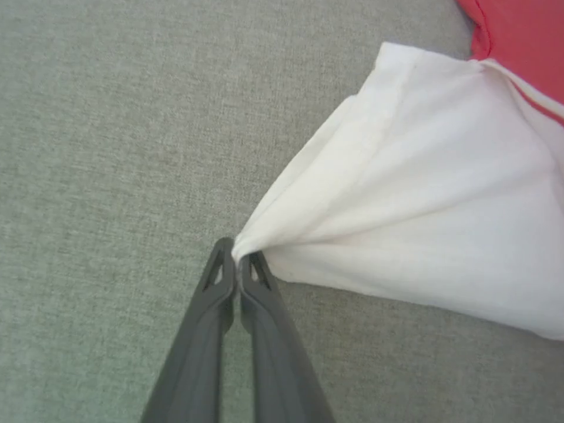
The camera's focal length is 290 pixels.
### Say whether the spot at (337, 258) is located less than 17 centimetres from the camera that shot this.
yes

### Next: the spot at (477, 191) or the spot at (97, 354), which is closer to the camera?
the spot at (97, 354)

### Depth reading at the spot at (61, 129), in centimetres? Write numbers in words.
ten centimetres

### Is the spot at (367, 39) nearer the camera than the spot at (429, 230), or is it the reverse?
the spot at (429, 230)

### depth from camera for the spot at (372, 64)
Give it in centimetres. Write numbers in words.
fifteen centimetres

